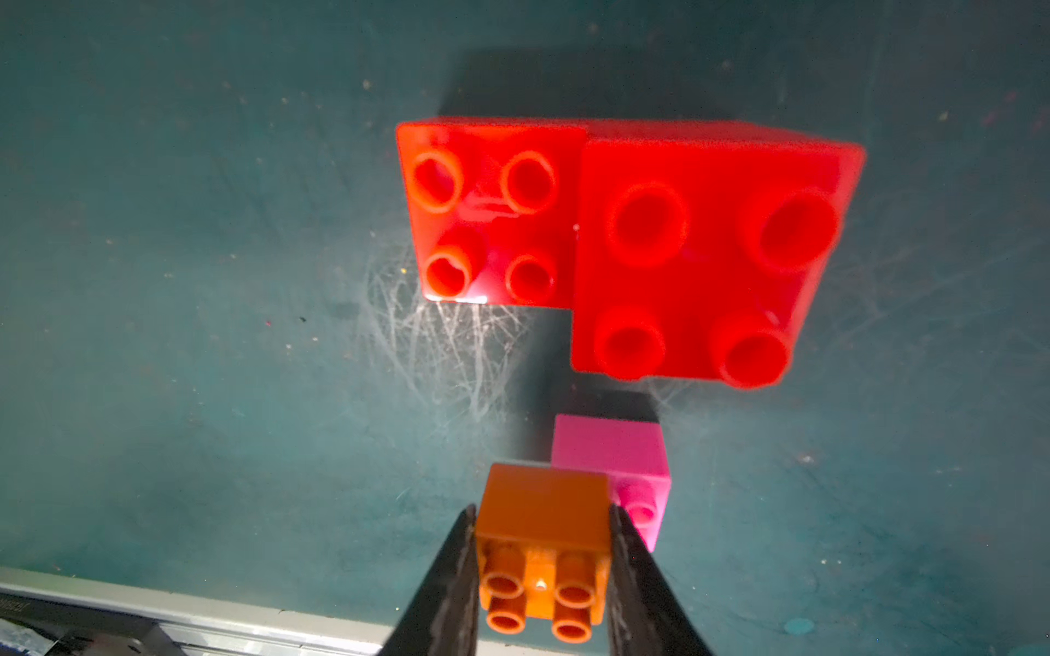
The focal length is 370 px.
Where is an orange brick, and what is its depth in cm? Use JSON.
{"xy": [544, 543], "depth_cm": 7.9}
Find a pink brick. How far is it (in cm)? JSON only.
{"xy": [614, 447], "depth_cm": 9.7}
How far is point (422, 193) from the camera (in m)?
0.059
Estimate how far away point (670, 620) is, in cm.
6.4
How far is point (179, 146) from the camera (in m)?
0.081
